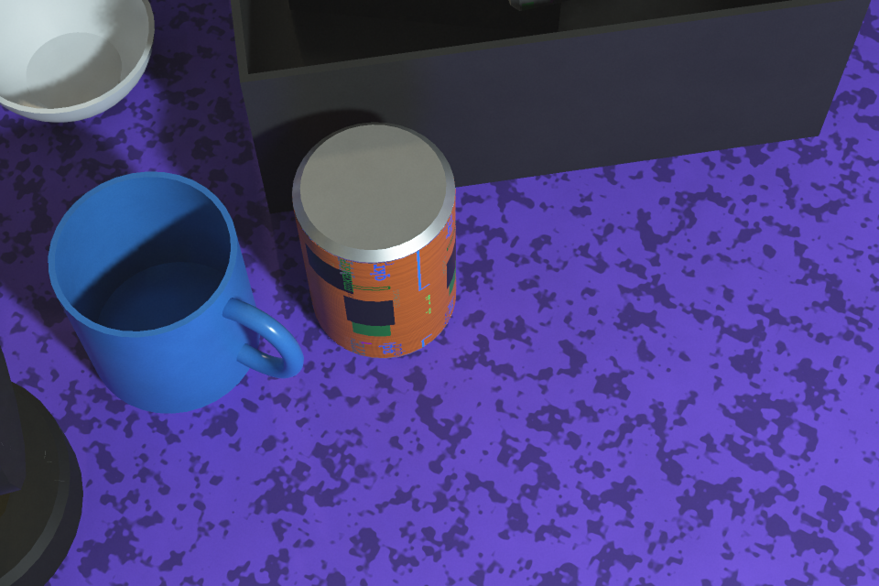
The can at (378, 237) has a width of 2.8 inches.
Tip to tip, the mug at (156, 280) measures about 4.8 inches.
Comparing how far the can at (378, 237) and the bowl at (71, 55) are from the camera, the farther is the bowl.
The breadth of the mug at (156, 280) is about 3.4 inches.
